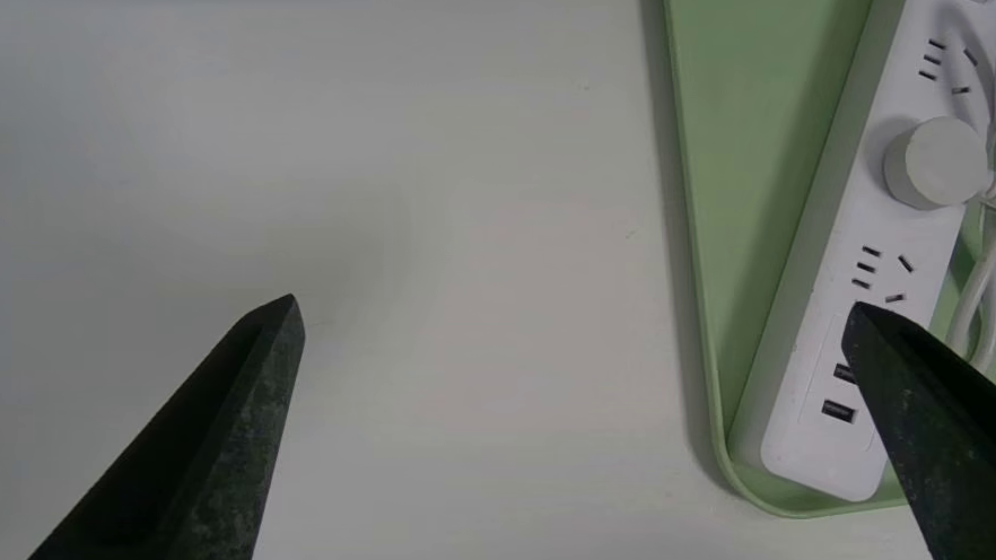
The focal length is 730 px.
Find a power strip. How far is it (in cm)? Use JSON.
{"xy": [871, 245], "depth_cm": 26.8}
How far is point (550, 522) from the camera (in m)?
0.284
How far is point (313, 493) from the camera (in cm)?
27.6
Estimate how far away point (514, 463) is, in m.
0.284
